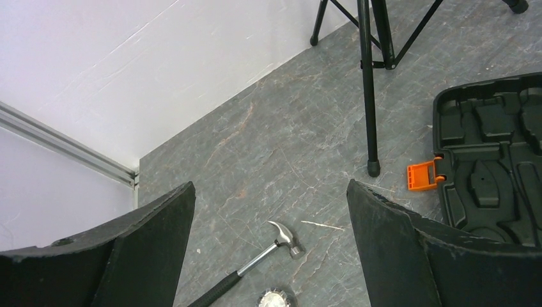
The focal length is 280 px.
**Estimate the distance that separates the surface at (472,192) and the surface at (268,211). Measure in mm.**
About 289 mm

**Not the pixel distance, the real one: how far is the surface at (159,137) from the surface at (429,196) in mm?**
About 605 mm

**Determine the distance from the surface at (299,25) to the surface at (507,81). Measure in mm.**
About 389 mm

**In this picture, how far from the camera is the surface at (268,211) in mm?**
About 468 mm

